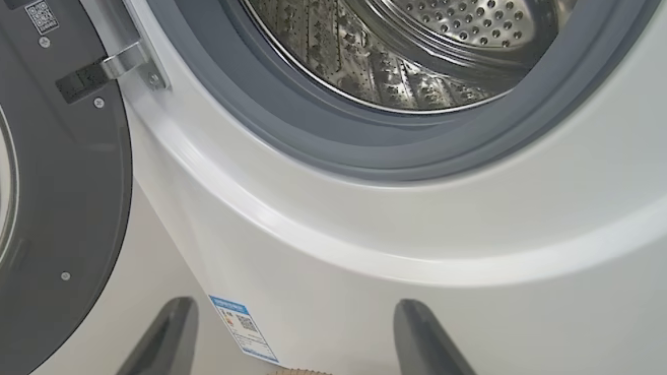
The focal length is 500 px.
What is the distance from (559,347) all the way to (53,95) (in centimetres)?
41.6

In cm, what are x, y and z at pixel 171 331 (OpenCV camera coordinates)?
(-3.1, 2.7, 8.9)

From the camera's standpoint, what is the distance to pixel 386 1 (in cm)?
69.3

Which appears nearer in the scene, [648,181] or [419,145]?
[648,181]

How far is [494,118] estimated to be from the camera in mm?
303

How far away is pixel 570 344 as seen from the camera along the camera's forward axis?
342 millimetres

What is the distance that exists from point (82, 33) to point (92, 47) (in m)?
0.01

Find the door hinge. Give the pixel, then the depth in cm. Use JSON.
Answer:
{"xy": [97, 20], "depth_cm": 41.0}

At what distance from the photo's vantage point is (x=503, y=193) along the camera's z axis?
1.078 ft

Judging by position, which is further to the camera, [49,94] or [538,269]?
[49,94]

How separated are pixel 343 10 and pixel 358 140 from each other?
37.1 centimetres

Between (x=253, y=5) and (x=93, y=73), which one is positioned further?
(x=253, y=5)

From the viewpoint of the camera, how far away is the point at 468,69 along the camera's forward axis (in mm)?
665

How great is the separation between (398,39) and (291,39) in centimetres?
14.9

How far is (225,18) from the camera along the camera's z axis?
0.43m

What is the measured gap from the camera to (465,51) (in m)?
0.67

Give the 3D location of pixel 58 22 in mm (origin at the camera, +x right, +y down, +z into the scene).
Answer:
(-207, -124, 379)

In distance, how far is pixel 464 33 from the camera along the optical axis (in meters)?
0.66
